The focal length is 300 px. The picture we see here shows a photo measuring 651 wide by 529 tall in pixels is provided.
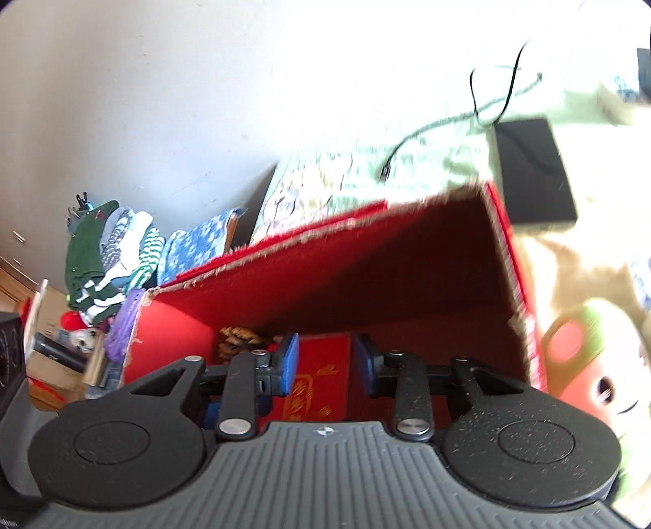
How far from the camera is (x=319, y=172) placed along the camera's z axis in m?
0.460

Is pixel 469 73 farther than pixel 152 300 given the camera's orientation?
Yes

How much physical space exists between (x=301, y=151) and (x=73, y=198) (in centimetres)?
78.2

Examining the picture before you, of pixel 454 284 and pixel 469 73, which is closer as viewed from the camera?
pixel 454 284

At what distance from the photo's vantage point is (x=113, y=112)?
469 mm

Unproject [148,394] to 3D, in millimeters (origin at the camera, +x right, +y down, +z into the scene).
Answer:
(-47, 35, 65)

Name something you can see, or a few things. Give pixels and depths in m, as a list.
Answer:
- brown pine cone (238, 340): 0.281 m

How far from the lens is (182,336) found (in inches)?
11.19

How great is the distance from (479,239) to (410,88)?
0.379 m

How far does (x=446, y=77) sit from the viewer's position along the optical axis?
0.382 m

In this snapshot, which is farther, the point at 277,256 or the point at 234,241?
the point at 234,241

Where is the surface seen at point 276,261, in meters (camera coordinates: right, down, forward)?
(-0.031, -0.002, 0.189)

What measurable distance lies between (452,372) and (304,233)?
0.111 m

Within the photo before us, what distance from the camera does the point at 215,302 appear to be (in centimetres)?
25.5

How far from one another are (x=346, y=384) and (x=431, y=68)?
447mm

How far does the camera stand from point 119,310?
52.6 centimetres

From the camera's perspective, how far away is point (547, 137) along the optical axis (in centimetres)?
24.9

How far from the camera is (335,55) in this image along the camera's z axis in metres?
0.383
